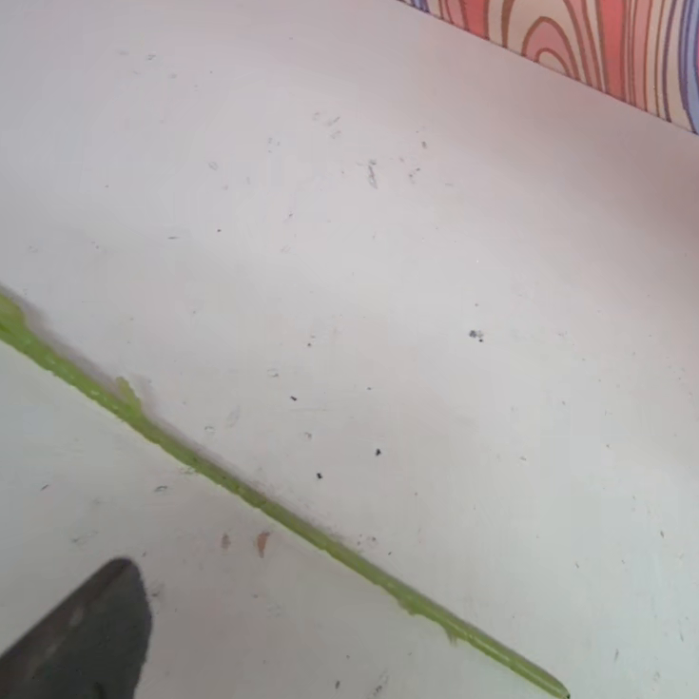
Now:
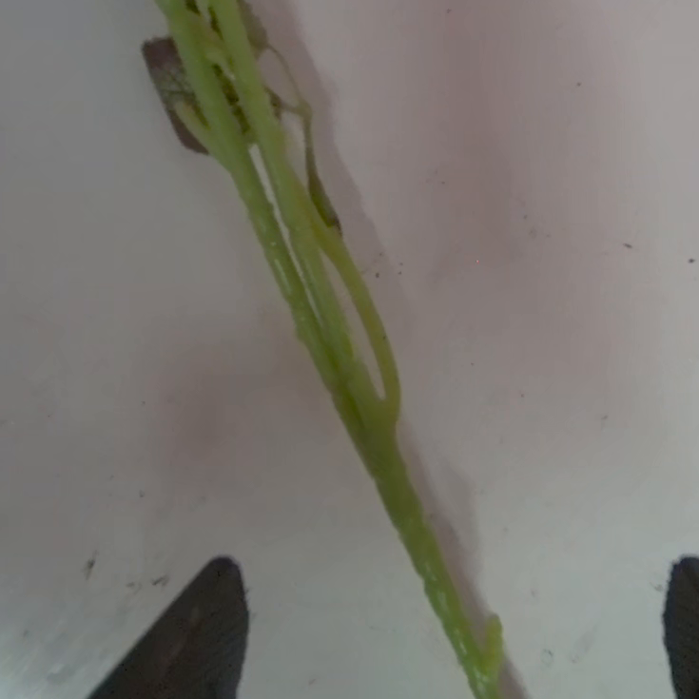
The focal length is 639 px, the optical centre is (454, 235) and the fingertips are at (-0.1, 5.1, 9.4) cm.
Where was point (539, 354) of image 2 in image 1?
[135, 297]
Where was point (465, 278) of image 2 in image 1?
[69, 281]
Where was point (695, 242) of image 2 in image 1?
[218, 223]
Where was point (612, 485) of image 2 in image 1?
[216, 338]
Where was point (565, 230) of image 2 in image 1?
[126, 243]
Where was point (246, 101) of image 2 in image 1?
out of view
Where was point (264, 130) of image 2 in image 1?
out of view
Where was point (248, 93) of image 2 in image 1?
out of view
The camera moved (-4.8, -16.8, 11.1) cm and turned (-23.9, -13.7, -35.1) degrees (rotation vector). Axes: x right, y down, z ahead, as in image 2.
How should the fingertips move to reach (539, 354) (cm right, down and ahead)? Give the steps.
In image 1: (135, 297)
Lens distortion: small
With the camera's turn undone = (135, 297) rotated by (23.9, 13.7, 35.1) degrees = (383, -113)
Parallax in y = -113 - 354 = -467 px
Pixels from centre = -113 - 235 = -348 px
Depth = (focal length · move down - pixels from centre · move ahead) / parallax = (639 · (-16.8) - (-348) · 11.1) / (-467) = (-10735.2 - (-3862.8)) / (-467) = -6872.4 / (-467) = 14.7 cm
Right of the camera ≈ 1.9 cm
Down from the camera ≈ 2.5 cm
From the fingertips = (right, down, depth) - fingertips = (1.9, 2.5, 14.7) - (-0.1, 5.1, 9.4) = (2.0, -2.6, 5.3) cm
Would the fingertips close on that exact spot? no
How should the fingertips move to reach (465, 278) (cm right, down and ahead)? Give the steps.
In image 1: (69, 281)
Lens distortion: small
With the camera's turn undone = (69, 281) rotated by (23.9, 13.7, 35.1) degrees = (338, -166)
Parallax in y = -166 - 278 = -444 px
Pixels from centre = -166 - 235 = -401 px
Depth = (focal length · move down - pixels from centre · move ahead) / parallax = (639 · (-16.8) - (-401) · 11.1) / (-444) = (-10735.2 - (-4451.1)) / (-444) = -6284.1 / (-444) = 14.2 cm
Right of the camera = (x - centre x) · depth / focal length = (465 - 454) · 14.2 / 639 = 0.2 cm
Down from the camera = (y - centre y) · depth / focal length = (278 - 235) · 14.2 / 639 = 1.0 cm
From the fingertips = (right, down, depth) - fingertips = (0.2, 1.0, 14.2) - (-0.1, 5.1, 9.4) = (0.3, -4.1, 4.8) cm
Would the fingertips close on that exact spot? no
